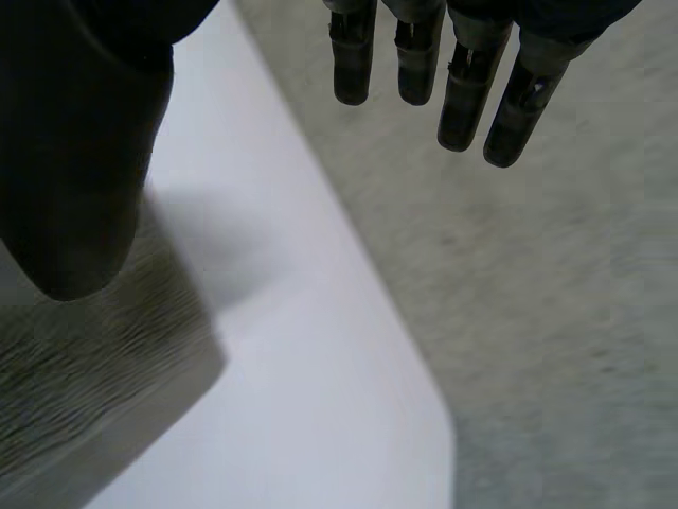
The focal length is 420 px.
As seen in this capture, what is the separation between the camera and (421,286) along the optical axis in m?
0.559

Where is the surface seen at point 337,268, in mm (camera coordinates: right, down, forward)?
(2, 19, 457)

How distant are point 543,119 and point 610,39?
96 mm

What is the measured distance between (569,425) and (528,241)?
254mm

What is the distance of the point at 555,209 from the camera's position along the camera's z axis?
19.17 inches

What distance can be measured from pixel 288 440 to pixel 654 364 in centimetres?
47.0

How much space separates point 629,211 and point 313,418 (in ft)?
1.370

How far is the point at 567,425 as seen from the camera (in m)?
0.542

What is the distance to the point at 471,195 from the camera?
1.681ft

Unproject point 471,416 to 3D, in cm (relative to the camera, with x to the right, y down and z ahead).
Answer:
(19.1, 23.1, 58.1)

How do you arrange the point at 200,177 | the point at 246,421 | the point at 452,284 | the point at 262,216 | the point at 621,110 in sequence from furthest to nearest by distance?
the point at 452,284 > the point at 621,110 > the point at 262,216 > the point at 200,177 > the point at 246,421

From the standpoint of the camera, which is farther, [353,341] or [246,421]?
[353,341]

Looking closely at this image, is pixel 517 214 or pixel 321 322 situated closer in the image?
pixel 321 322

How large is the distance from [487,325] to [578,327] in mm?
106

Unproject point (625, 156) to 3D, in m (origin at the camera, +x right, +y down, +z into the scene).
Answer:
(0.317, -0.103, 0.452)

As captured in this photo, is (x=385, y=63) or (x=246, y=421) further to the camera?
(x=385, y=63)

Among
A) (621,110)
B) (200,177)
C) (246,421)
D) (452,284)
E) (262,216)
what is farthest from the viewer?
(452,284)

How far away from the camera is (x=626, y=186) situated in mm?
458

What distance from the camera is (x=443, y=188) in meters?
0.521

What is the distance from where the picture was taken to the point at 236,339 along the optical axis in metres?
0.260

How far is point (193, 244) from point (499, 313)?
0.413 meters

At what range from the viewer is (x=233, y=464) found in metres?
0.214

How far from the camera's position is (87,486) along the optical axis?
0.151m
